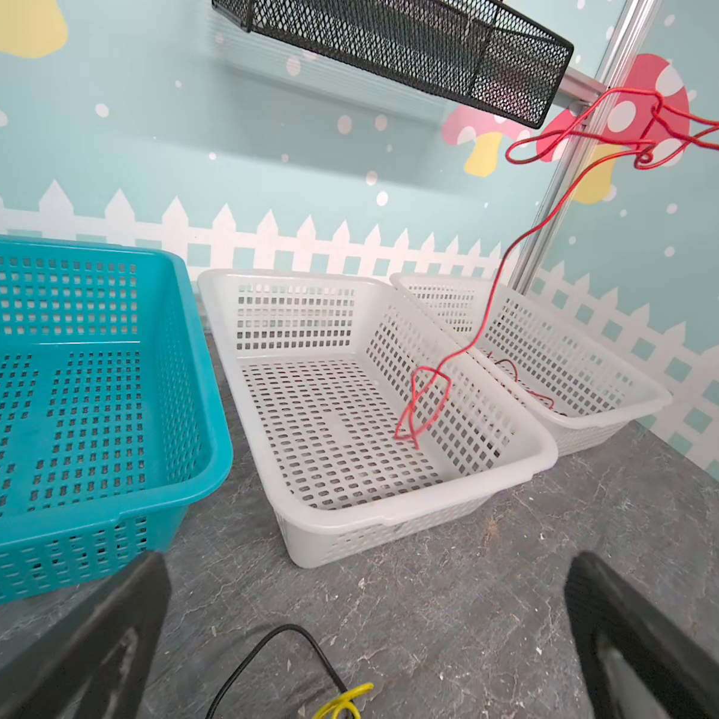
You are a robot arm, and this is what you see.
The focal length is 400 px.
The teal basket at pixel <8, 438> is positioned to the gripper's left.
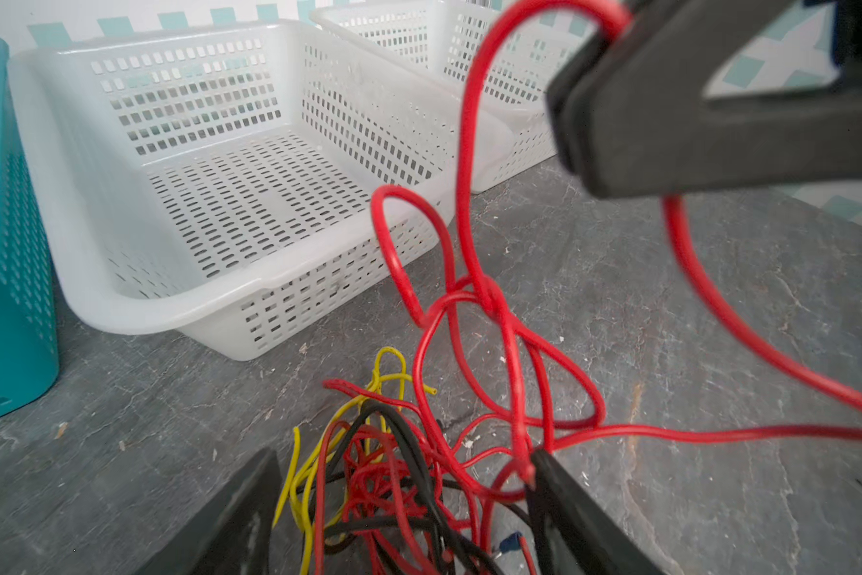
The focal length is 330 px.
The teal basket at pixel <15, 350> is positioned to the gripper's left.
